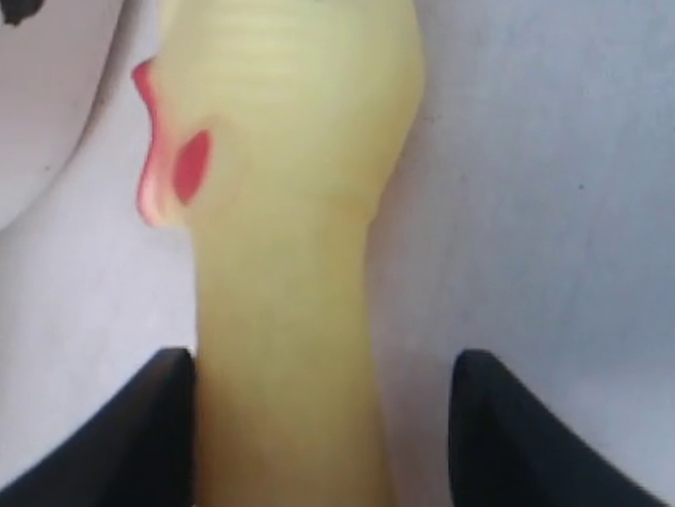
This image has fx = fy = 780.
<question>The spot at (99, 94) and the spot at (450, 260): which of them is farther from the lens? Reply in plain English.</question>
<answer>That's the spot at (99, 94).</answer>
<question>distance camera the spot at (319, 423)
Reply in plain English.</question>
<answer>Close to 10.0 cm.</answer>
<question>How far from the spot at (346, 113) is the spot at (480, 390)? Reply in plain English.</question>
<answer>~4.3 cm</answer>
